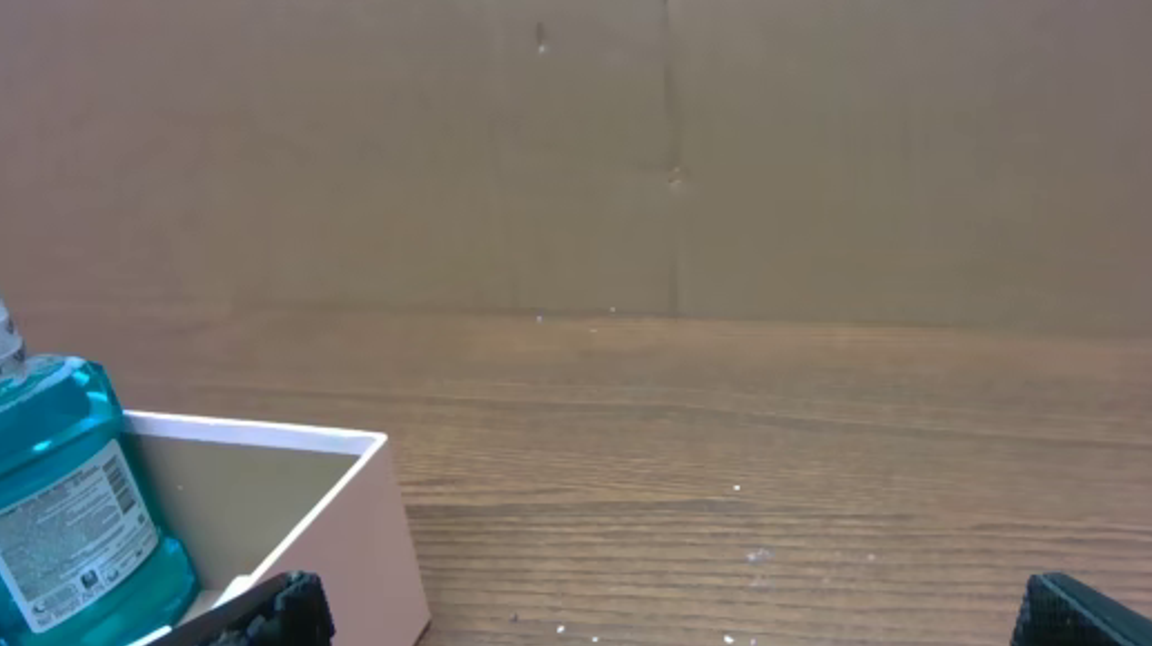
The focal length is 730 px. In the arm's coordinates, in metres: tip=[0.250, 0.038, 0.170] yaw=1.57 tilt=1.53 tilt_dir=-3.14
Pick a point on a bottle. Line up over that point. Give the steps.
Bottle: pixel (76, 578)
Spot straight below the gripper: below the image
Offset right in the image ≈ -0.243 m
Offset up in the image ≈ 0.147 m
Image right, in the arm's axes = (cos(yaw), sin(yaw)) = (cos(1.57), sin(1.57)) = (0.001, 1.000)
Image up, in the arm's axes = (-sin(yaw), cos(yaw)) = (-1.000, 0.001)
Move = offset right * image right + offset up * image up = -0.243 * (0.001, 1.000) + 0.147 * (-1.000, 0.001) = (-0.147, -0.243) m
New position = tip + move = (0.250, 0.038) + (-0.147, -0.243) = (0.103, -0.205) m
Length of the move = sqrt((-0.147)^2 + (-0.243)^2) = 0.284 m
Lined up before the move (within 0.02 m)? 0.284 >= 0.02, so no
